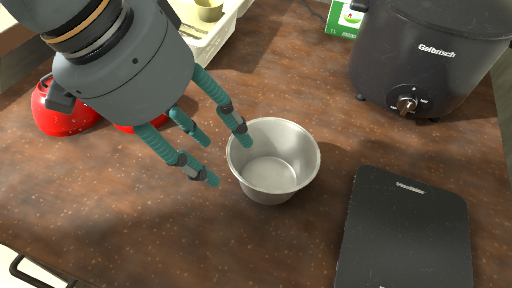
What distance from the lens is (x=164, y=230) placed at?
0.427m

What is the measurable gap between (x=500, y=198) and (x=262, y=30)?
0.591m

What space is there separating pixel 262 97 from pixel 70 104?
37.5 cm

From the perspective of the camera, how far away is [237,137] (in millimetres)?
375

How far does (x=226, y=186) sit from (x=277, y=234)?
10.8cm

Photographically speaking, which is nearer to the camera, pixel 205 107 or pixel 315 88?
pixel 205 107

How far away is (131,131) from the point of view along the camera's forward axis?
0.526m

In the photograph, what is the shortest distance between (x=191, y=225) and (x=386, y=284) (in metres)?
0.268

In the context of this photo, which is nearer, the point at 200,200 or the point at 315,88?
the point at 200,200

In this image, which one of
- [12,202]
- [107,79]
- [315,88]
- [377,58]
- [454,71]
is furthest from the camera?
[315,88]

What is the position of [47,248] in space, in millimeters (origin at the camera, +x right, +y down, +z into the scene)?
(-275, 138, 403)

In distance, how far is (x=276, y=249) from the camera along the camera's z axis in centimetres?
42.1

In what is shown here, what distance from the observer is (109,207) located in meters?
0.443

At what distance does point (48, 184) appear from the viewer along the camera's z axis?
460mm

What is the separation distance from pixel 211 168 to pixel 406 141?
1.167 ft

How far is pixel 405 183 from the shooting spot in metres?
0.480

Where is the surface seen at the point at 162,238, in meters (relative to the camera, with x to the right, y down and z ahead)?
(-0.129, 0.130, 0.420)

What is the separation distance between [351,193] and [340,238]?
0.071m

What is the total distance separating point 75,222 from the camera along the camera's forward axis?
1.400ft

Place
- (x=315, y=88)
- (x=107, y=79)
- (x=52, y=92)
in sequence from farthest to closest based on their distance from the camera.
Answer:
(x=315, y=88) → (x=52, y=92) → (x=107, y=79)

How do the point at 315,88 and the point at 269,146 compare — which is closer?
the point at 269,146

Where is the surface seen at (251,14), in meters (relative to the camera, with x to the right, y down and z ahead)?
(-0.012, -0.339, 0.800)

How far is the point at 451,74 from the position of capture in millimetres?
494
